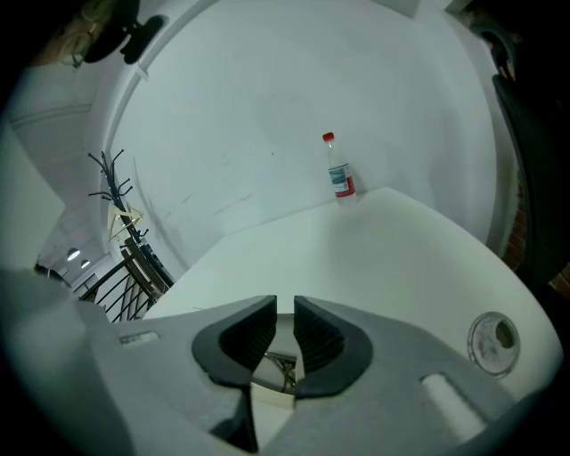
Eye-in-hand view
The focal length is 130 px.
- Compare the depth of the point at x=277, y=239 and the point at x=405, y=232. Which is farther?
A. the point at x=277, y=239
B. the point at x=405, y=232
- A
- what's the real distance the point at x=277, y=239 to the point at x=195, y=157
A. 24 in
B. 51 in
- A
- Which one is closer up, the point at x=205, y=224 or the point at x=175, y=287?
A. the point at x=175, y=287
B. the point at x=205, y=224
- A
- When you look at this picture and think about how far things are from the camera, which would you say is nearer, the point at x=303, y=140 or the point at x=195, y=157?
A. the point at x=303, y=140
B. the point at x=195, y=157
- A
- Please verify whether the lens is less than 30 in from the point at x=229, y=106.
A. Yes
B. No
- A
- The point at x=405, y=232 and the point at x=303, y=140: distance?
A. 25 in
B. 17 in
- B
